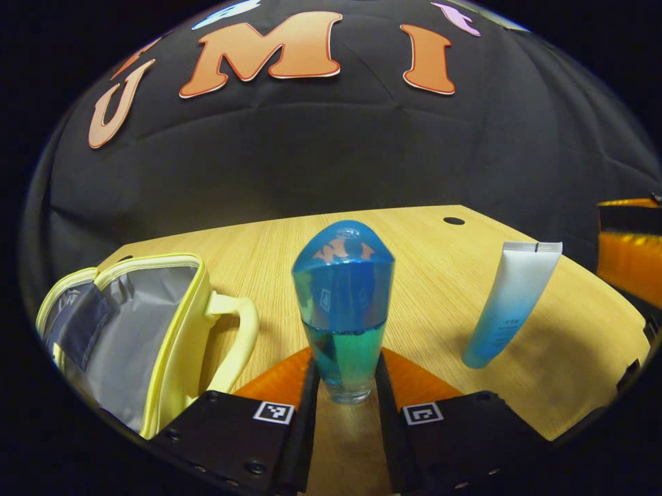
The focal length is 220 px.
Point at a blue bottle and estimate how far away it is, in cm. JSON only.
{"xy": [341, 271], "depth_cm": 7.4}
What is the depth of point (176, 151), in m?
0.349
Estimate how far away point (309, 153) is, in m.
0.455
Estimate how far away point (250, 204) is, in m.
0.490
